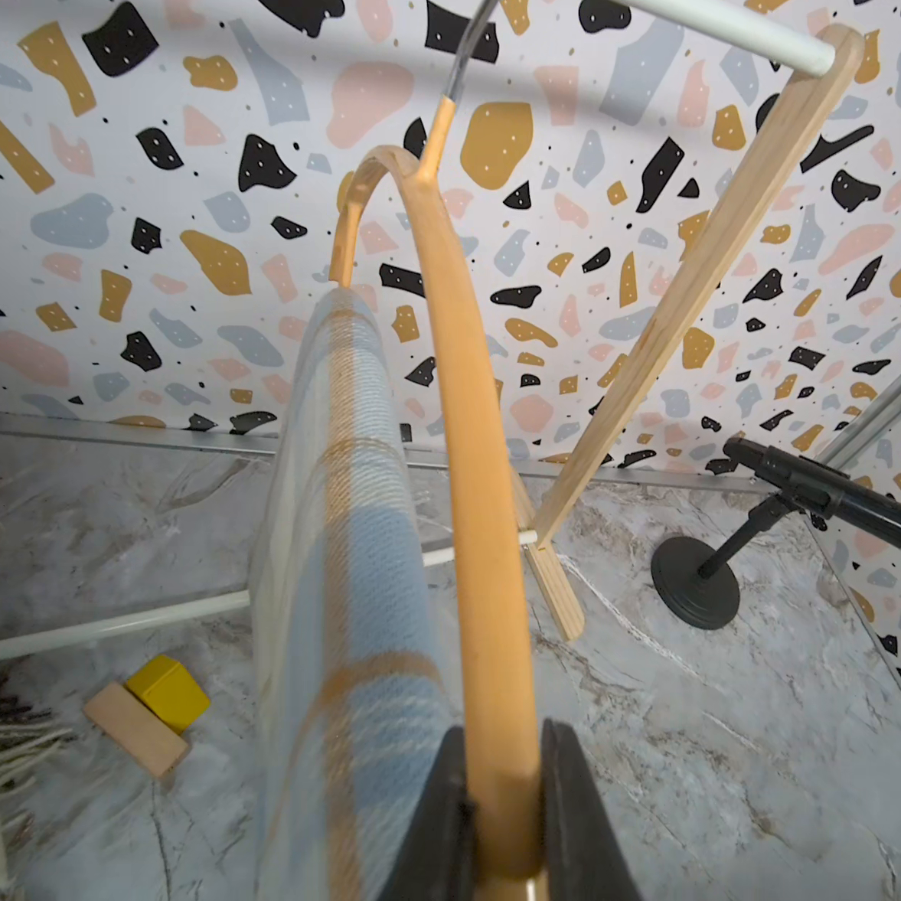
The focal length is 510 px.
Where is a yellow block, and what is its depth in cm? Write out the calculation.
Location: (162, 682)
Opposite edges: (144, 666), (196, 718)
Apparent span = sqrt((196 - 144)**2 + (718 - 666)**2) = 74 px
Real span ~ 5.4 cm
Depth = focal length * real span / apparent span = 510 * 5.4 / 74 = 37.2 cm
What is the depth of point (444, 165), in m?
0.416
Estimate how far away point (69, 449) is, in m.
0.485
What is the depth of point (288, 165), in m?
0.394
